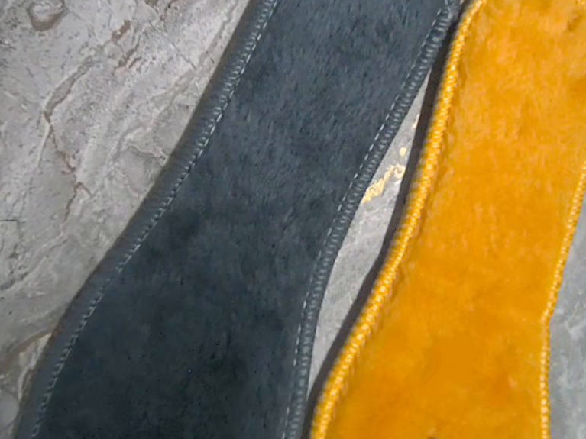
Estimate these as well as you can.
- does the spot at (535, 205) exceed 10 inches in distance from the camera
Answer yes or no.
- No.
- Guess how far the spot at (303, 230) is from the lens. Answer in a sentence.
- Its depth is about 6.5 inches.
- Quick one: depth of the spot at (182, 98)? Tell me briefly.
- 6.4 inches or so.
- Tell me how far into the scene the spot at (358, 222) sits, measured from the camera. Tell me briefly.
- Close to 6.8 inches.
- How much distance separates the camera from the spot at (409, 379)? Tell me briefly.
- Maybe 6.7 inches.
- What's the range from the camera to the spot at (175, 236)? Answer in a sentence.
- The spot at (175, 236) sits about 6.3 inches away.
